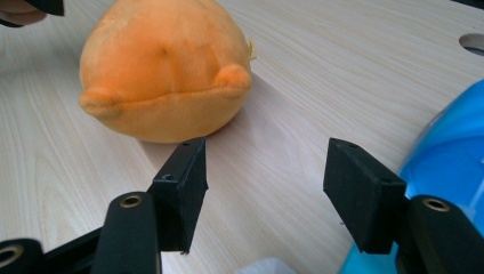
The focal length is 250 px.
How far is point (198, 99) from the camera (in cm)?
16.6
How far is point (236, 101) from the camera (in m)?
0.177
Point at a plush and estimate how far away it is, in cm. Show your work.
Location: (167, 80)
Edge pixels: (80, 71), (249, 71)
Apparent span = 249 − 80 = 169 px
Actual span ≈ 11.1 cm
Distance from the camera = focal length × actual span / apparent span = 250 × 11.1 / 169 = 16.4 cm
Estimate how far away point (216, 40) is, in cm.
16.7
